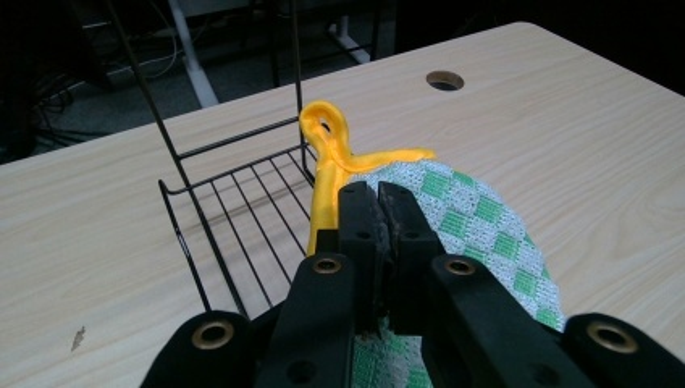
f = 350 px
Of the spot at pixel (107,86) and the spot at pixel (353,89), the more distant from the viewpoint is the spot at pixel (107,86).
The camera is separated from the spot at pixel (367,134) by 38.2cm.
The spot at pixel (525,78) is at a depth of 46.4cm.
